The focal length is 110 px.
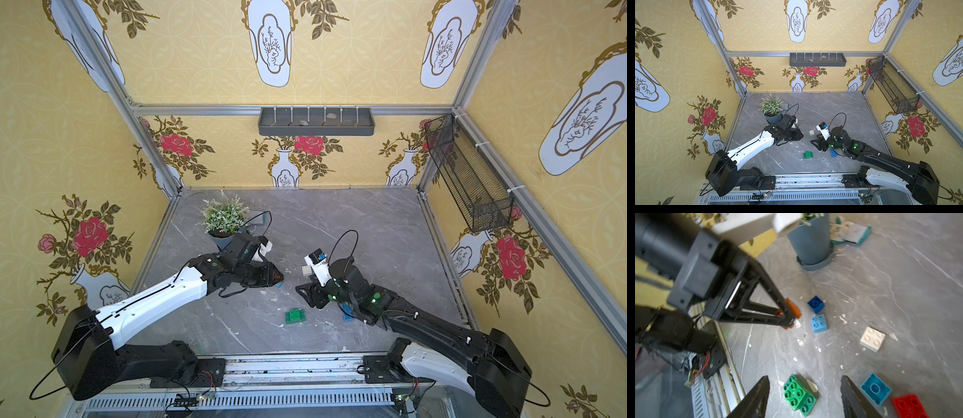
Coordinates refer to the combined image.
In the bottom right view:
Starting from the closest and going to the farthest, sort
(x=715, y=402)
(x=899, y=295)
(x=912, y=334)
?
(x=912, y=334), (x=899, y=295), (x=715, y=402)

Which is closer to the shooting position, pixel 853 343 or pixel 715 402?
pixel 853 343

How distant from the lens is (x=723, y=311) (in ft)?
0.342

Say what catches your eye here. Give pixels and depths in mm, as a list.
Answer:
- teal brick (875,388): 178 mm
- light blue brick (819,323): 257 mm
- dark blue brick (816,304): 283 mm
- red brick (909,407): 157 mm

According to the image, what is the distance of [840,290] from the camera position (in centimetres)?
30.6

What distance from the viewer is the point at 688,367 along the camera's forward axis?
0.358m

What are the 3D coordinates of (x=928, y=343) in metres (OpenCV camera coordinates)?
(0.216, 0.044, 0.198)

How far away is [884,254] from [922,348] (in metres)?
0.238

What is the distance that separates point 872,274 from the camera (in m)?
0.295

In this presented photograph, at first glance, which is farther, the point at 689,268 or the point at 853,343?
the point at 853,343

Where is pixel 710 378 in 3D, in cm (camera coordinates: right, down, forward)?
(-24.9, 15.6, 31.1)

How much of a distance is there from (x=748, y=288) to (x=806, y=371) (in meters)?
0.198

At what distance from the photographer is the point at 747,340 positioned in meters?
0.333

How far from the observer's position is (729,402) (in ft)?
0.862

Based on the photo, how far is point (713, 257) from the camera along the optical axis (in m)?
0.087

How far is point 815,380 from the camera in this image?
229 mm

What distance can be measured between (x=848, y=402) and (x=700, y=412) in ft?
1.220

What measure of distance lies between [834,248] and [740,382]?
45.5 cm
